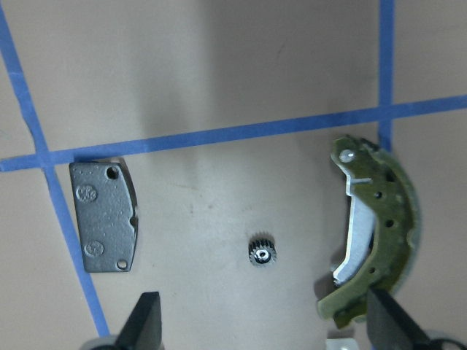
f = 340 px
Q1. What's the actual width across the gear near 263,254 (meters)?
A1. 0.021 m

